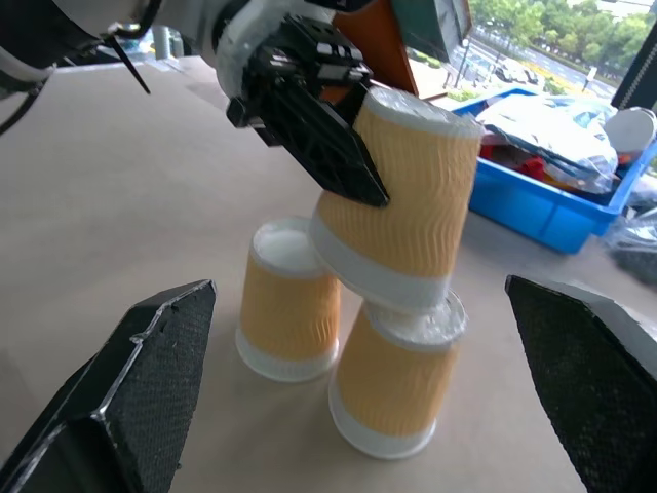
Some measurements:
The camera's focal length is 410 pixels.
The estimated depth of pixel 247,418 from the camera is 240 mm.
Of the two, pixel 363,242 and pixel 187,107, the one nearest the camera is pixel 363,242.
The vector from pixel 558,259 to pixel 187,107 has a length of 521 mm.
The distance between the lens and pixel 558,259 is 413 mm.
The distance between the lens and pixel 287,259 is 231 mm.
